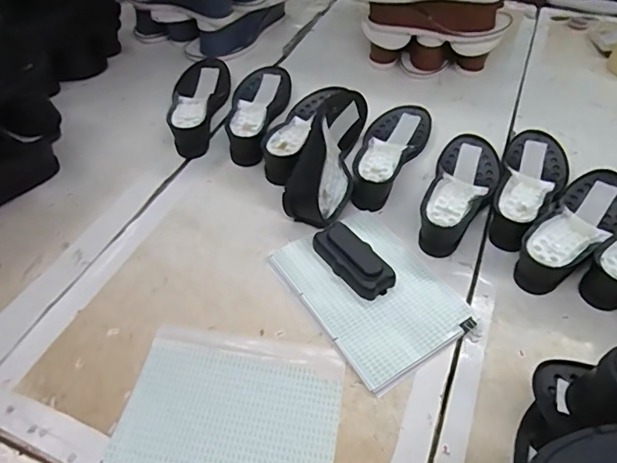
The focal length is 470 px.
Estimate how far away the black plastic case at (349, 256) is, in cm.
57.4
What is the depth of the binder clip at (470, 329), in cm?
52.8
